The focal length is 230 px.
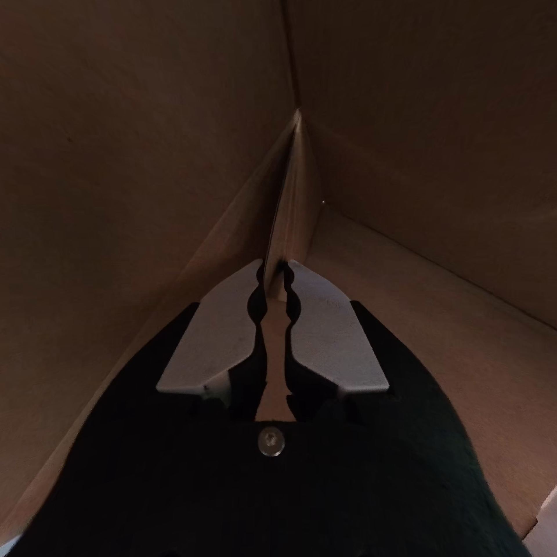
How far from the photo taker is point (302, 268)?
0.383 feet

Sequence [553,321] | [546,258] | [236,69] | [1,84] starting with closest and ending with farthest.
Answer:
[1,84] < [236,69] < [546,258] < [553,321]

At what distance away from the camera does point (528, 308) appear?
0.147 m

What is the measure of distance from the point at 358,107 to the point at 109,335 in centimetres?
12.0

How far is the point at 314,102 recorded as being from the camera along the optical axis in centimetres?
9.2

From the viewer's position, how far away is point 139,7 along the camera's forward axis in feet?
0.142

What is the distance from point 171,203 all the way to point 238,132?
3.2cm

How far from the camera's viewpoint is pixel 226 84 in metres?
0.065

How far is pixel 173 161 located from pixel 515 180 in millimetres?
95

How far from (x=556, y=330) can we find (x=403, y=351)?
0.519 feet

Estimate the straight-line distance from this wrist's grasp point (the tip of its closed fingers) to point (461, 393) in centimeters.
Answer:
15.3

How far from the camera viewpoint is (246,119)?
0.077 metres

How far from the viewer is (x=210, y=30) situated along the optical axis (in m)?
0.053

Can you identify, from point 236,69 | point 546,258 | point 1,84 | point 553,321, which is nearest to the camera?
point 1,84

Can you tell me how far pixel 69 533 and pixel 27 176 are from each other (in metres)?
0.064

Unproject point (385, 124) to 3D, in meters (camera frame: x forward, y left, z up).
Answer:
(0.075, -0.035, 0.050)

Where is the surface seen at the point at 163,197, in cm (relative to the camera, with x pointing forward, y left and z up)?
(7.2, 3.5, 2.5)

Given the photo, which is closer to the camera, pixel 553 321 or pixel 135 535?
pixel 135 535

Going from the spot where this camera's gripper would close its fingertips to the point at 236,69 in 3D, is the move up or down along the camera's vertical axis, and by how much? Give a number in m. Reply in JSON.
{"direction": "up", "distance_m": 0.048}

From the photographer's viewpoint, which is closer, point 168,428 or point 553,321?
point 168,428

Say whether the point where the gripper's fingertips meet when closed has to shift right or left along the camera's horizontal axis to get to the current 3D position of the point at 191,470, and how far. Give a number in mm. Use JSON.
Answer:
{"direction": "left", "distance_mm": 17}

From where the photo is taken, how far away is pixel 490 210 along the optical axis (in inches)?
3.26

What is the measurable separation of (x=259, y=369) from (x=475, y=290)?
0.556 feet

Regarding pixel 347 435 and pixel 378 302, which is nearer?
pixel 347 435

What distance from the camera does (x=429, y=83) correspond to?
0.179 feet

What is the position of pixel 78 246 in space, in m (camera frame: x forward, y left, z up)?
(0.062, 0.053, 0.008)

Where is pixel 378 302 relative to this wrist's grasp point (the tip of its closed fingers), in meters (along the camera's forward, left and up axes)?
(0.038, -0.078, -0.028)
